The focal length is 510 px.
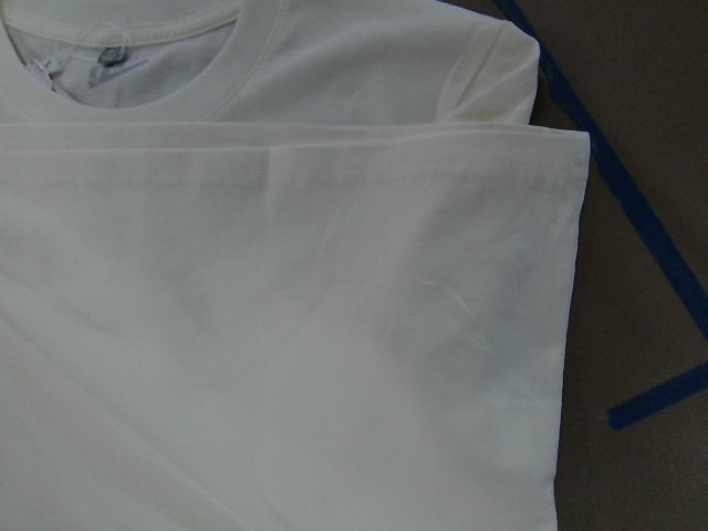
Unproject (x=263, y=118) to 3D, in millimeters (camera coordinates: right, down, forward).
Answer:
(-48, -76, 267)

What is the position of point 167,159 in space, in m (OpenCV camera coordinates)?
(-0.103, -0.057, 0.281)

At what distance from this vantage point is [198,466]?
0.283 m

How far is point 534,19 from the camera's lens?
0.776 feet

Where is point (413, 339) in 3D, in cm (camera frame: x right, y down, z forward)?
(2.8, 3.7, 24.9)

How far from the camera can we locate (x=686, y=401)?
22.7 centimetres

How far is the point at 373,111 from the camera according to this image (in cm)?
25.4

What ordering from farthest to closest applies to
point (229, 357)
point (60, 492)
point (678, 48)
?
1. point (60, 492)
2. point (229, 357)
3. point (678, 48)

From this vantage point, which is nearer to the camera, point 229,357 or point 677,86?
point 677,86

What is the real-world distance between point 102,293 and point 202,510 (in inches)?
5.31

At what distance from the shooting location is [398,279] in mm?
252

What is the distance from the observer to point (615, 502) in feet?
0.774

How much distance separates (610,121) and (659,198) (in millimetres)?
41

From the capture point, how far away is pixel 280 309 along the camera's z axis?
0.270m

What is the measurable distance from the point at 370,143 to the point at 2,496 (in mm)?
310

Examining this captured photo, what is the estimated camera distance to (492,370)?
245 mm

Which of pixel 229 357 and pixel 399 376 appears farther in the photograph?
pixel 229 357

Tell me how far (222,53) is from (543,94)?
0.164 m

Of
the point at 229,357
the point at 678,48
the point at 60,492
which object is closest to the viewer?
the point at 678,48

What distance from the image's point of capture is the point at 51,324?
30.3cm

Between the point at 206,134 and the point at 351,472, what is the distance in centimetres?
19.3

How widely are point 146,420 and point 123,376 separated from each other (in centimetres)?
2.9

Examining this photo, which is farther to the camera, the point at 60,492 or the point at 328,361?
the point at 60,492
